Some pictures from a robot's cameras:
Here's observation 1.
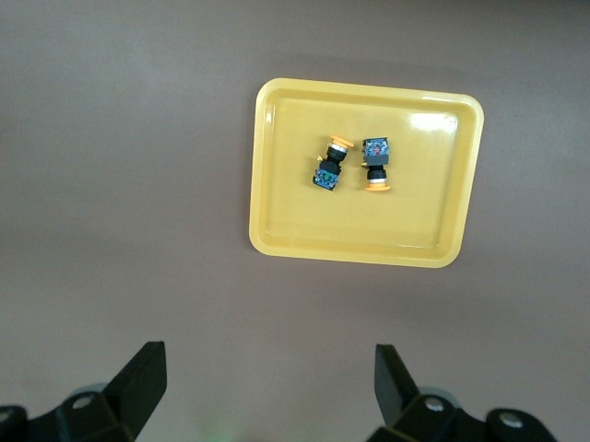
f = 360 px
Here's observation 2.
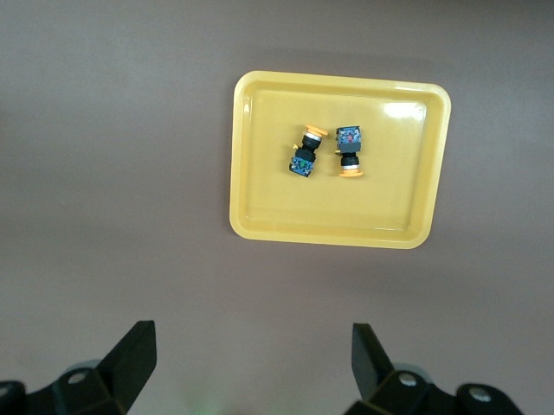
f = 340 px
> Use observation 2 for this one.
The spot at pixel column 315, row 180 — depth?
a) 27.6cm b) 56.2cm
b) 56.2cm
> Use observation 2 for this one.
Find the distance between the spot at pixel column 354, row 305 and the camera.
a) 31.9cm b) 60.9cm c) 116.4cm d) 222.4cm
b) 60.9cm
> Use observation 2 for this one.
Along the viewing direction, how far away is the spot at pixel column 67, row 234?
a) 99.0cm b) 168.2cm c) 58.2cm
c) 58.2cm
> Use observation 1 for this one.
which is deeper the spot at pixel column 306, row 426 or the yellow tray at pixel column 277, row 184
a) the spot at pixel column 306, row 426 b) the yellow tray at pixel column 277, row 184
a) the spot at pixel column 306, row 426
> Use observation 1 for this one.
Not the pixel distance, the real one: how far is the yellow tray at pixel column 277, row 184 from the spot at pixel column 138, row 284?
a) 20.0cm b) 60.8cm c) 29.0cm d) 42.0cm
c) 29.0cm
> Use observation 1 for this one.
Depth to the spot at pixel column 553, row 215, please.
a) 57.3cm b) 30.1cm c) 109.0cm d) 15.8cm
a) 57.3cm
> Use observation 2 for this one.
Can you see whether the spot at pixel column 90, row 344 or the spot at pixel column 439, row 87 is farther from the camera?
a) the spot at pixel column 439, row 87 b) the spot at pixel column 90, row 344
b) the spot at pixel column 90, row 344
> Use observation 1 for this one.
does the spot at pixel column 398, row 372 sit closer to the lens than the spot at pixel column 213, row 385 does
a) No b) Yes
b) Yes
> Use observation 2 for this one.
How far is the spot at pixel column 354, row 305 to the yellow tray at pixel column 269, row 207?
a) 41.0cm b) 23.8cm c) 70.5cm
b) 23.8cm
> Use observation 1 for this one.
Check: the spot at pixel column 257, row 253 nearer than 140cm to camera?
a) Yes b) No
a) Yes
